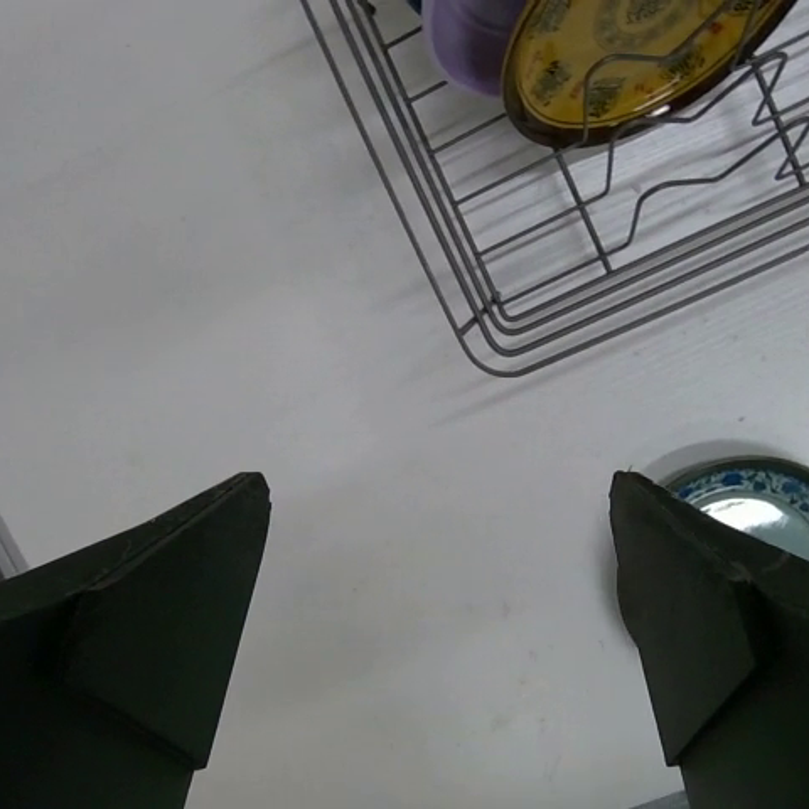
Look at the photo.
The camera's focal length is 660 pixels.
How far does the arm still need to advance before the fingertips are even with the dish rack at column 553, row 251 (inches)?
Approximately 9.1 in.
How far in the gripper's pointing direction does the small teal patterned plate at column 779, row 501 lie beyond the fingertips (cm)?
Approximately 12.4 cm.
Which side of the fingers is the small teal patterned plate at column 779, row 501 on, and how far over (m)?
Right 0.197 m.
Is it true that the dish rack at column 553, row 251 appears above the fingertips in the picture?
Yes.
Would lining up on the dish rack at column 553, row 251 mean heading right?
Yes.
